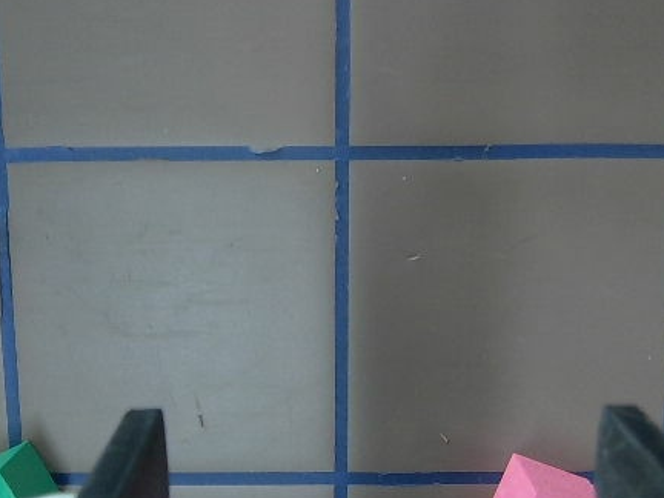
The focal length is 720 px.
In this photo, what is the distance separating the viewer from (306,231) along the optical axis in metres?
0.498

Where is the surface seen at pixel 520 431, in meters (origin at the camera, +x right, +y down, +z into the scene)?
(0.135, 0.131, 0.518)

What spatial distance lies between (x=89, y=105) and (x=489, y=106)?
27.0 cm

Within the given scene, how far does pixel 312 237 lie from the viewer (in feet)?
1.634

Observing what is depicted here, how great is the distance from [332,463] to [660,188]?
300 millimetres

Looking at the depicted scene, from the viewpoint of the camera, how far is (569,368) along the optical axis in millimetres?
512

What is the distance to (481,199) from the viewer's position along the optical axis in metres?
0.494

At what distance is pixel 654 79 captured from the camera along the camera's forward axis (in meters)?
0.483

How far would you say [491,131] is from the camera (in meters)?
0.488

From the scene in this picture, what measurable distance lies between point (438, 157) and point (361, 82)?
0.239 ft

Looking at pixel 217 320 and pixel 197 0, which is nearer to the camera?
pixel 197 0

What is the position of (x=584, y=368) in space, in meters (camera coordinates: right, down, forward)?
(0.180, 0.085, 0.512)

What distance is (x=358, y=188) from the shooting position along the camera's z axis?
493 mm

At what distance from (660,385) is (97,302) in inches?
15.88

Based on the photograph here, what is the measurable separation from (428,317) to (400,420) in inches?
3.07

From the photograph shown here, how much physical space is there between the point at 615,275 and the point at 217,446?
0.307m

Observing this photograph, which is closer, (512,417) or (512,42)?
(512,42)

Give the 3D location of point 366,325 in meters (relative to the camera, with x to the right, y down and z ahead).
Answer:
(0.024, 0.054, 0.507)

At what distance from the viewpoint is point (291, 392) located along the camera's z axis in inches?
20.26

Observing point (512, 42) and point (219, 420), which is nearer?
point (512, 42)

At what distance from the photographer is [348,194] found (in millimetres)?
494
